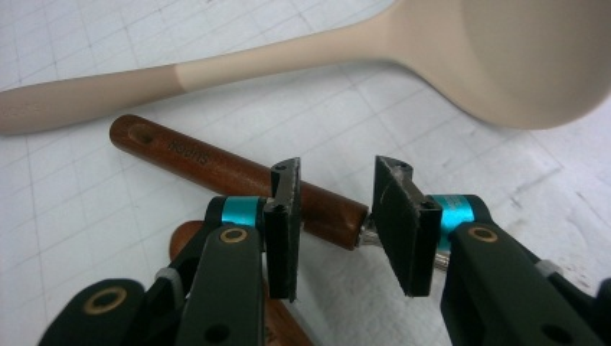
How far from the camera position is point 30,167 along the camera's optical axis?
0.164 metres

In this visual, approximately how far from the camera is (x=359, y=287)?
117 millimetres

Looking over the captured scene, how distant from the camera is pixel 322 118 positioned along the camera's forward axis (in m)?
0.147

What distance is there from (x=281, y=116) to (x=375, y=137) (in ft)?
0.150

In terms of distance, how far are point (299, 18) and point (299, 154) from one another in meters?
0.084

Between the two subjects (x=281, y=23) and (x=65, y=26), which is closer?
(x=281, y=23)

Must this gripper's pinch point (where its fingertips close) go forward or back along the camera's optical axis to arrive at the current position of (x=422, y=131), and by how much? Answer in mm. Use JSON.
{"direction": "forward", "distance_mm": 24}

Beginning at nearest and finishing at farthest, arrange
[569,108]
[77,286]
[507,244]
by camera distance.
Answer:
[507,244] → [569,108] → [77,286]

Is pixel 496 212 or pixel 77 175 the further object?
pixel 77 175

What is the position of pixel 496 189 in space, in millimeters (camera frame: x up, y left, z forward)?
(-7, -75, 122)

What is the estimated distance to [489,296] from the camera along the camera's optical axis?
0.171ft

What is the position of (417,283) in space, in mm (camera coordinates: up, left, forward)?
(-26, -26, 74)

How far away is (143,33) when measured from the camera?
190 mm

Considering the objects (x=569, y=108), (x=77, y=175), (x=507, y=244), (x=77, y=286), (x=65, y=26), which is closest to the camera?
(x=507, y=244)

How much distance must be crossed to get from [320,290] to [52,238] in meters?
0.128

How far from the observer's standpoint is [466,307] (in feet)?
0.205

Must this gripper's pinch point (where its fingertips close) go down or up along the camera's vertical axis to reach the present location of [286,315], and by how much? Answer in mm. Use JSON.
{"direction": "down", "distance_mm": 43}

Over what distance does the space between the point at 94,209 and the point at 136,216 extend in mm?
24

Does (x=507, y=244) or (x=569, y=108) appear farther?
(x=569, y=108)

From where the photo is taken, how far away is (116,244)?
5.50 inches

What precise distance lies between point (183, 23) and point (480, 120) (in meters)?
0.171

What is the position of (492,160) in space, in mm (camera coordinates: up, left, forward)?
(5, -76, 127)

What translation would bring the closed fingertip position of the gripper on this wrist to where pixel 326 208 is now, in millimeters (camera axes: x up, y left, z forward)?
(-5, 2, -14)

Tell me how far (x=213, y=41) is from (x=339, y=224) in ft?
0.446

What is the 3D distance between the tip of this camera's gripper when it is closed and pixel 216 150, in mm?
54

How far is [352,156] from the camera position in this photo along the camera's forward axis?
137 mm

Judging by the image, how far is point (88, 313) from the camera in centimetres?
5.1
